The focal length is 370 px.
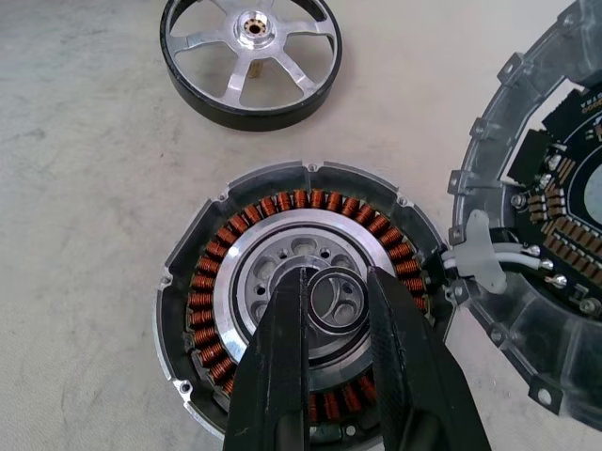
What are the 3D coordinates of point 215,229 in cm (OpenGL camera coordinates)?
(-2.8, -0.1, -12.9)

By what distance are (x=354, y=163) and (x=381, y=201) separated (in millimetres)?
40

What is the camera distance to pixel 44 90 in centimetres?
18.3

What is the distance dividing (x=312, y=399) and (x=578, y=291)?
0.07 meters

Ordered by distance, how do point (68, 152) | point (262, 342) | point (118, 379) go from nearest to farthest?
point (262, 342) < point (118, 379) < point (68, 152)

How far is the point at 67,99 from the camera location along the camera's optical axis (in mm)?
180

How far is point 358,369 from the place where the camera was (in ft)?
0.34

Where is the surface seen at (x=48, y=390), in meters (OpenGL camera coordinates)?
(-0.084, -0.056, -0.125)

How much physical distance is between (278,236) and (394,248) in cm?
3.7

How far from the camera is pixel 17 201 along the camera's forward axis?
0.16 meters

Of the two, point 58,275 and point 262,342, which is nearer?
point 262,342

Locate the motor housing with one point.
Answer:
(271, 280)

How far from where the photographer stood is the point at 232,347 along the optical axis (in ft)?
0.36

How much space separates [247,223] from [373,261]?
0.144 feet

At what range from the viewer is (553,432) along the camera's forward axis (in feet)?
0.39

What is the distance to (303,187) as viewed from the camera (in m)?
0.13

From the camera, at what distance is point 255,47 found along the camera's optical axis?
0.17 metres

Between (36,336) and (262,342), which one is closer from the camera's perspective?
(262,342)
